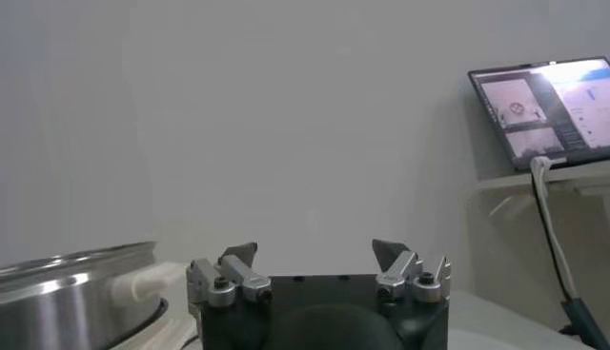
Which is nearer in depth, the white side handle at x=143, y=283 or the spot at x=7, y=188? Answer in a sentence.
The nearer to the camera, of the white side handle at x=143, y=283 and the spot at x=7, y=188, is the white side handle at x=143, y=283.

